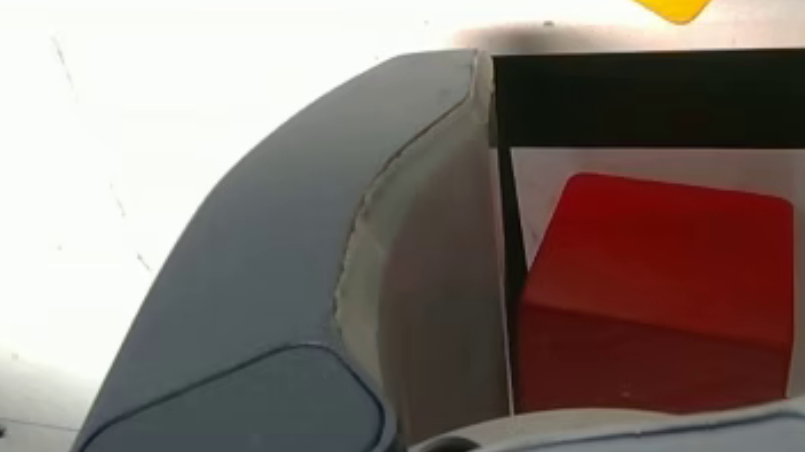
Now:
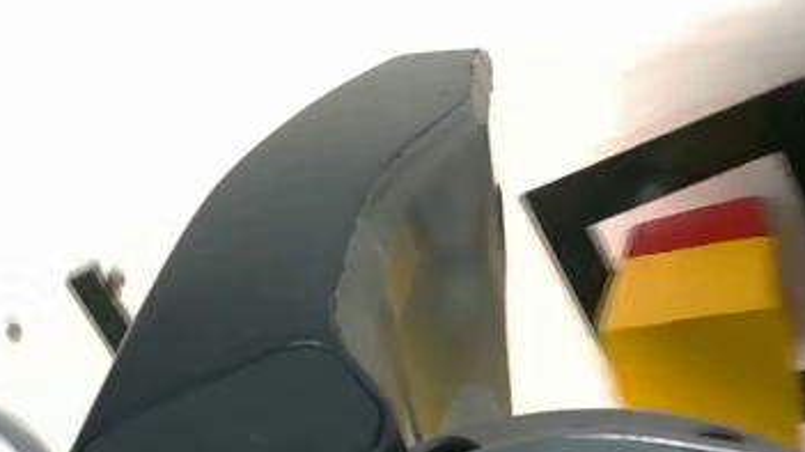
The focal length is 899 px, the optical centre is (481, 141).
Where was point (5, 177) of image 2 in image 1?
out of view
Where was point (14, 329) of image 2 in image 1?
out of view
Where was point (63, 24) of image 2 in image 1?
out of view
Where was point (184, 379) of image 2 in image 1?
on the gripper
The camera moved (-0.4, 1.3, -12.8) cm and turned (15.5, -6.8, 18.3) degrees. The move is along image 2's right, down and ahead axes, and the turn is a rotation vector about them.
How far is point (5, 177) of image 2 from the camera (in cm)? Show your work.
Match in image 1: out of view, so can't triangulate
Estimated depth: about 35.0 cm
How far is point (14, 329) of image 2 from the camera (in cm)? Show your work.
Match in image 1: out of view, so can't triangulate
Estimated depth: about 37.3 cm
